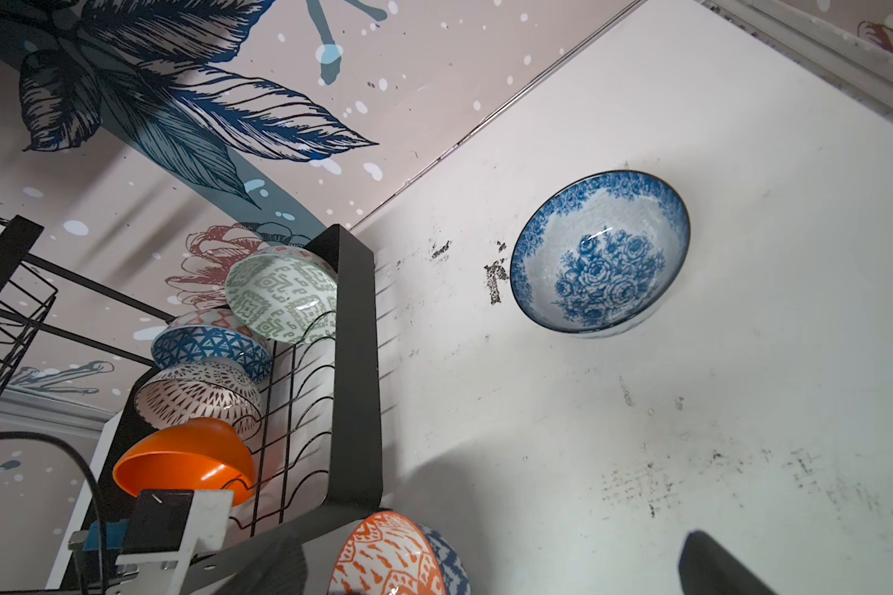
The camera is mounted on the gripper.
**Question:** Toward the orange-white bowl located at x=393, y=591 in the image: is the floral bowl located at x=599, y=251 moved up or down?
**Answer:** down

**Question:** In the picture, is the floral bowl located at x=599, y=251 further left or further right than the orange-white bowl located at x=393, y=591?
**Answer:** right

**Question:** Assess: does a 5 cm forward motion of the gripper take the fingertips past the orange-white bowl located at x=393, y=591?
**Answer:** no

